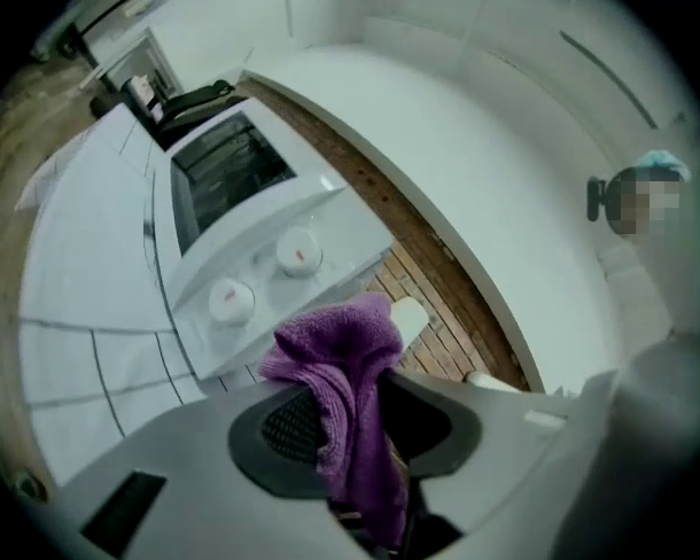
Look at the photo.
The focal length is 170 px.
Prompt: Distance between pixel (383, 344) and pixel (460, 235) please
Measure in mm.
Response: 635

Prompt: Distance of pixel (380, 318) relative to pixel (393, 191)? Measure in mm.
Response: 814

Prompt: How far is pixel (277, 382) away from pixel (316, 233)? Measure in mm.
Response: 129

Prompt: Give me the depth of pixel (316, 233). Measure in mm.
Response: 163

